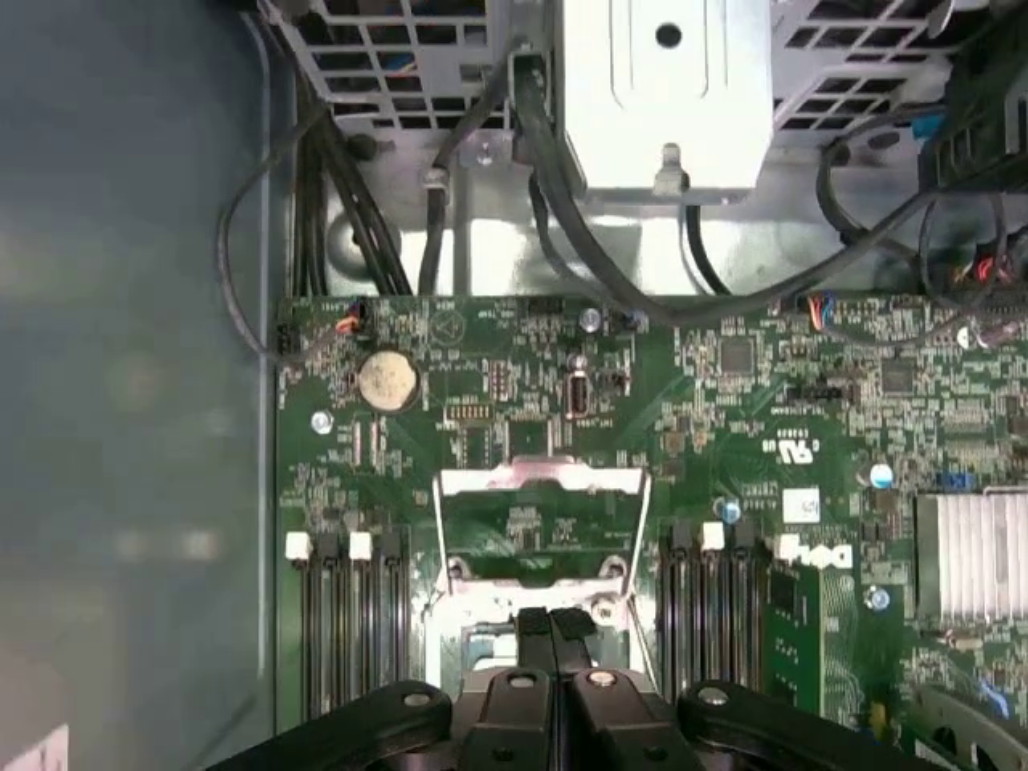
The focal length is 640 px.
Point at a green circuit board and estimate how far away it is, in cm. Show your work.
Pixel: (758, 413)
Edges: (278, 499), (913, 523)
Span in pixels = √((913 - 278)² + (523 - 499)²) = 635 px
Real span ≈ 22.5 cm
Depth = focal length × real span / span in pixels = 640 × 22.5 / 635 = 22.7 cm
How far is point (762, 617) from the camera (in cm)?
21.6
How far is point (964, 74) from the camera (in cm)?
17.7
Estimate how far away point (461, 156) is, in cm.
24.0
